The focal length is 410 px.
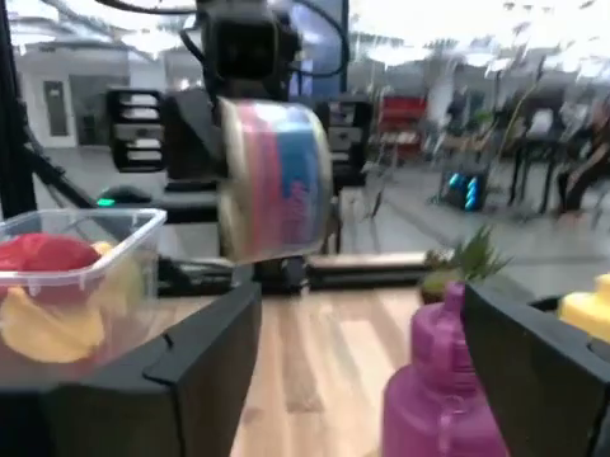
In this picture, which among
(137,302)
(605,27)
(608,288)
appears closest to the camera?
(608,288)

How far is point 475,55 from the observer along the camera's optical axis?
15.877ft

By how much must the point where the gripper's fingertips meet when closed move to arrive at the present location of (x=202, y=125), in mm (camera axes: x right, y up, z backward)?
(-79, 84, -155)

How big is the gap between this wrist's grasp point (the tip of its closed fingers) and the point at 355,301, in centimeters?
56.9

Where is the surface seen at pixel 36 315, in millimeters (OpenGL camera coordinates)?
(-244, -79, -384)

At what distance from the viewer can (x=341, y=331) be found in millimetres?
570

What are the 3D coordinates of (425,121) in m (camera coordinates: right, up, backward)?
(1.499, 1.338, -5.092)

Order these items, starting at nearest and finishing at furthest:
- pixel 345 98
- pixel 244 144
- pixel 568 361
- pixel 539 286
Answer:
pixel 568 361 → pixel 244 144 → pixel 345 98 → pixel 539 286

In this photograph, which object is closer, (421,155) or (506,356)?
(506,356)

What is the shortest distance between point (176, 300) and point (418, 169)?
193.91 inches

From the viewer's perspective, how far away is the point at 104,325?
1.386 ft

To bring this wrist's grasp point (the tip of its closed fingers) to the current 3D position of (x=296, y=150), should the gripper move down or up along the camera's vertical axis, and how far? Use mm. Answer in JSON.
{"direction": "up", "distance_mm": 55}

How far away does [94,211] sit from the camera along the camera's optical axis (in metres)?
0.602

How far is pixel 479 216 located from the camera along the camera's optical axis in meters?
4.813

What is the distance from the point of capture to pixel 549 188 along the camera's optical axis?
188.18 inches

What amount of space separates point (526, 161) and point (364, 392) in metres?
5.211

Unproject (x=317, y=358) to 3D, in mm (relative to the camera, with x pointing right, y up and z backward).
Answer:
(15, -160, -508)

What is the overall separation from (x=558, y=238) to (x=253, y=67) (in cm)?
446.5

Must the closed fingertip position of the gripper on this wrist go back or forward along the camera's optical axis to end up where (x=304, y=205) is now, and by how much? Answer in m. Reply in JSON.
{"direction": "forward", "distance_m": 0.086}

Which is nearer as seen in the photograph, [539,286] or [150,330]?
[150,330]

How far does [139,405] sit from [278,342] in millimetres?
509

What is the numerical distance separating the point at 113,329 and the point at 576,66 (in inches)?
226.66

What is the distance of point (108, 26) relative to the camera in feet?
13.948

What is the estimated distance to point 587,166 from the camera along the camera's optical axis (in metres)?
4.527

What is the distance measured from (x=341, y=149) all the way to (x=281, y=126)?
5.50 inches

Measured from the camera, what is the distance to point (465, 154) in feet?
16.661
